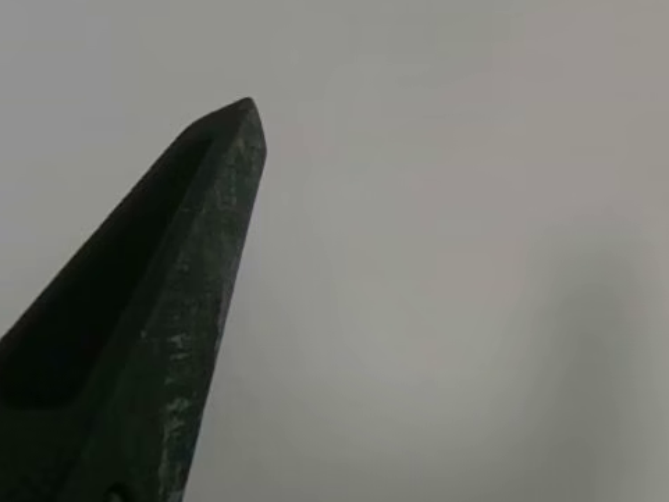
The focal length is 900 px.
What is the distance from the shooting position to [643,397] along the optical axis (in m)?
0.21

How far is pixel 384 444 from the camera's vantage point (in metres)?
0.23

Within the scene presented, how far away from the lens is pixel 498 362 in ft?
0.74

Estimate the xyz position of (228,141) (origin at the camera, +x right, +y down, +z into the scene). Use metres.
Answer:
(-0.012, -0.014, 0.113)

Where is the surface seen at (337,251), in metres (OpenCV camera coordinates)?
(0.002, 0.000, 0.254)

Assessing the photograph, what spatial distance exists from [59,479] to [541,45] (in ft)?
0.69

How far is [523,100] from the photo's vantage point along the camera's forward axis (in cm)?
25.0

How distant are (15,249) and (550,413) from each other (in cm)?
16.7

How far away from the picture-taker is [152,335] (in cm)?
8.9

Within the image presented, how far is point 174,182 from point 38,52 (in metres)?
0.24

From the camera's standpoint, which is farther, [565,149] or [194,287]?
[565,149]

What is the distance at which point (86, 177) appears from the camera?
0.29 metres

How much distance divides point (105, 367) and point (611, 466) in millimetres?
156

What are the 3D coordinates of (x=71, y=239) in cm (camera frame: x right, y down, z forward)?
(-7.5, -0.4, 28.6)

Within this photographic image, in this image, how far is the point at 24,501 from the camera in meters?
0.07

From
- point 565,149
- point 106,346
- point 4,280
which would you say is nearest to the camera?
point 106,346

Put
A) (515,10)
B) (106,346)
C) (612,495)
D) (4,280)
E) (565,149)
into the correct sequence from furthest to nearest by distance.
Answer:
(4,280), (515,10), (565,149), (612,495), (106,346)

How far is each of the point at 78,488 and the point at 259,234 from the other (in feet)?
0.62

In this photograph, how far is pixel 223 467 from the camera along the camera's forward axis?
24.4 centimetres

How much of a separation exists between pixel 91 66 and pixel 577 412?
19.4cm

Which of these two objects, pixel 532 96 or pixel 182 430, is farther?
pixel 532 96

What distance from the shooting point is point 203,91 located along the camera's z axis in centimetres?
29.0

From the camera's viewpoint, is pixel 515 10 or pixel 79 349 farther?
pixel 515 10
